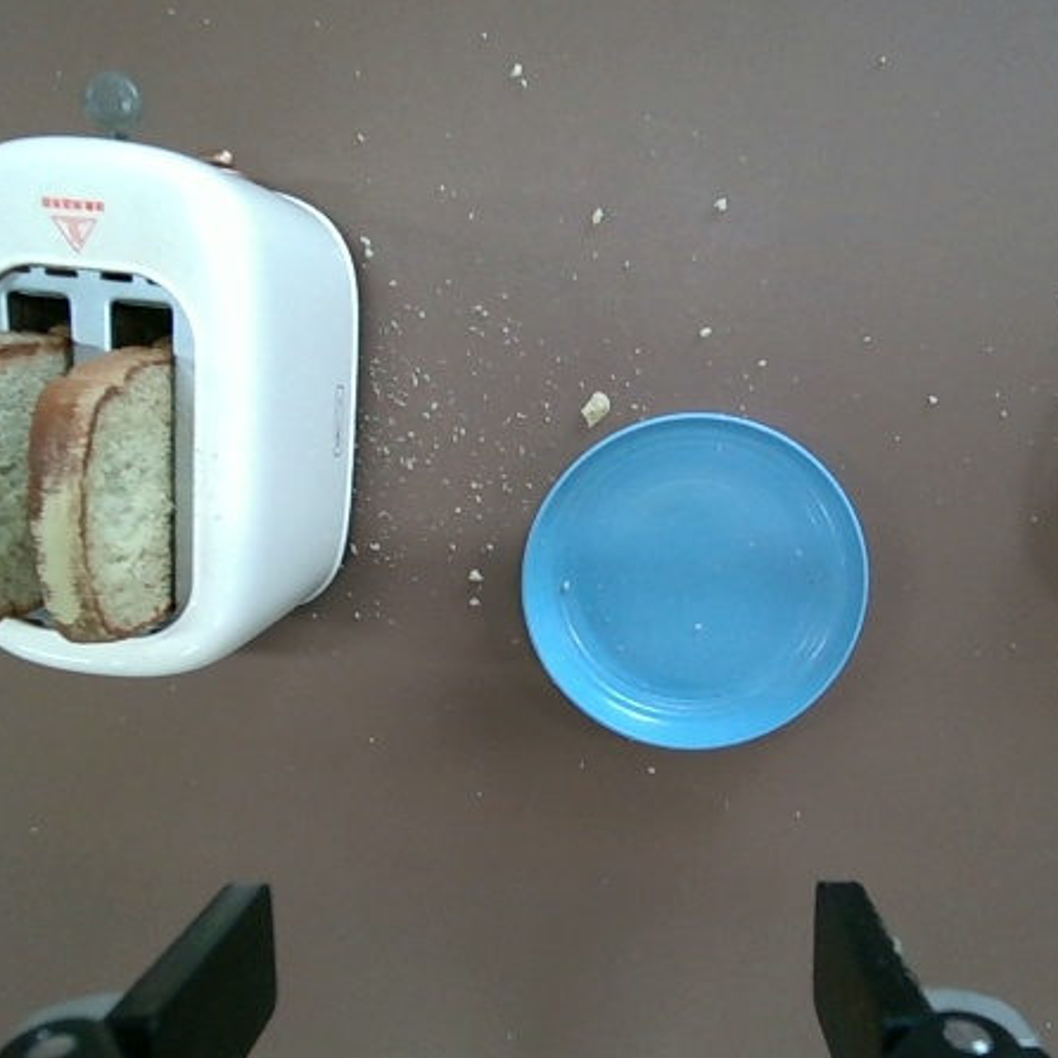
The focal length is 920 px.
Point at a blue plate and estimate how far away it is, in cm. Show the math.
Pixel: (696, 558)
Edge pixels: (523, 581), (867, 581)
Size in the image = 867 − 523 = 344 px
Real size ≈ 19.7 cm
Depth = focal length × real size ÷ size in the image = 920 × 19.7 ÷ 344 = 52.7 cm
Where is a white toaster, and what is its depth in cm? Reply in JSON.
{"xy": [136, 243], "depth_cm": 35.6}
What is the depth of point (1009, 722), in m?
0.566
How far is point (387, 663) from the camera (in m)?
0.562
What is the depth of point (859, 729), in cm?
56.9
